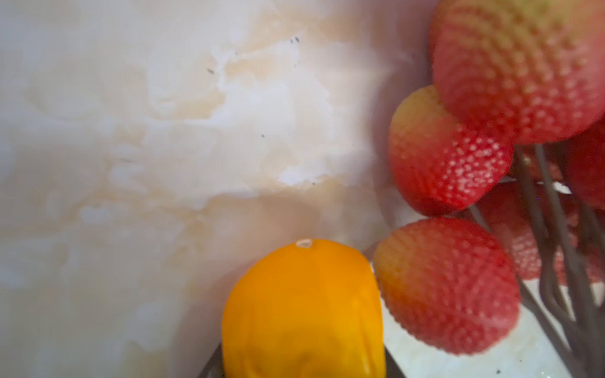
Prompt: How far back from the lens is the point @ (303, 335) in millimetres? Roughly is fine.
Response: 70 millimetres

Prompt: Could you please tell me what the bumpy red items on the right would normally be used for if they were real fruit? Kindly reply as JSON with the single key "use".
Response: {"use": "eating"}

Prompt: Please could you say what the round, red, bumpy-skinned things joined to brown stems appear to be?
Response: Lychees, possibly artificial

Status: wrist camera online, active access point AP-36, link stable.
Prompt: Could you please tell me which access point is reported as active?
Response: The active access point is AP-36.

Prompt: How far does the camera sit from the surface at (373, 314) in millimetres? Roughly is fine.
Response: 76 millimetres

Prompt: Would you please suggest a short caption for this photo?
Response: Lychees and a yellow-orange item on marble

